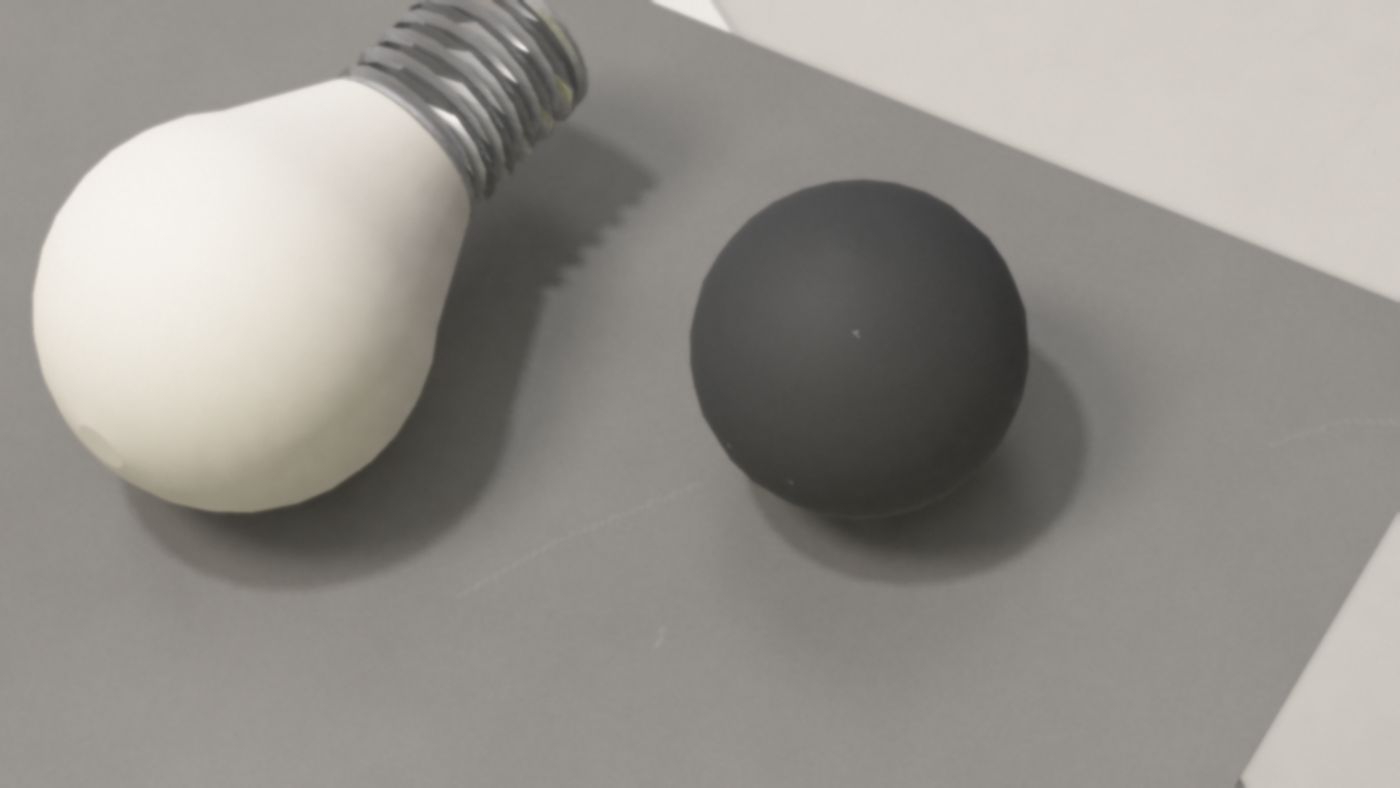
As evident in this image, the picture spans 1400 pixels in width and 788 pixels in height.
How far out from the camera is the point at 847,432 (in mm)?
426

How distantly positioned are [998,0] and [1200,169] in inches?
5.33

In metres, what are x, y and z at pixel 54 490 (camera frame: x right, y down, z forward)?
(-0.086, 0.013, 0.470)

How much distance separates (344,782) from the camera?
1.441ft

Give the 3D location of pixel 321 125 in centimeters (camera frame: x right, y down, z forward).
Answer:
(-4.8, -3.4, 44.5)

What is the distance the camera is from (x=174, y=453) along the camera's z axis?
434 mm

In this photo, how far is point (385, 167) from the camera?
44.5cm

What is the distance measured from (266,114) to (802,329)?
0.076m

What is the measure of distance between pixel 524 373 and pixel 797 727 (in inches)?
2.66

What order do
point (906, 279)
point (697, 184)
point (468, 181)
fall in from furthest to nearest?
point (697, 184) > point (468, 181) > point (906, 279)

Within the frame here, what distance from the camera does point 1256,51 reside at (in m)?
1.578

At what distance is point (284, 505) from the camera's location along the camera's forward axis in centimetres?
45.0

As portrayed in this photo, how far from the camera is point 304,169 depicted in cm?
43.6

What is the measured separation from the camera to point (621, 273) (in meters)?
0.482

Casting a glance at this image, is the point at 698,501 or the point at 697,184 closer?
the point at 698,501
